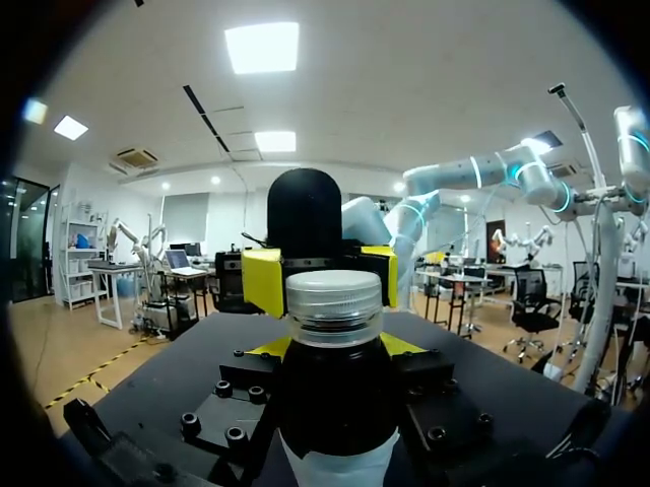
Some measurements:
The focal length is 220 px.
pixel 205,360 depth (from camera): 0.32 metres.
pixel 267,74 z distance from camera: 1.32 metres.
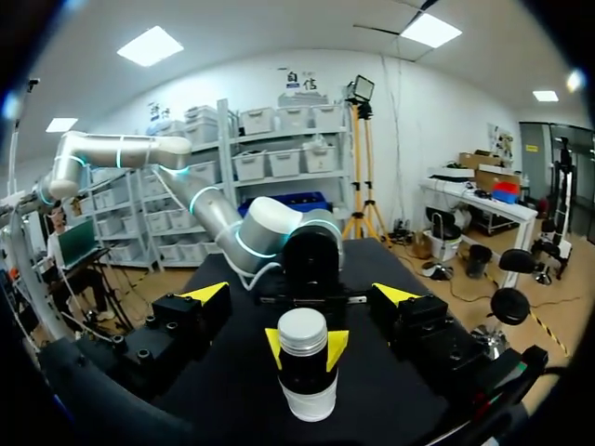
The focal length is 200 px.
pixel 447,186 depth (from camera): 1.62 metres.
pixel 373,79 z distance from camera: 1.91 metres.
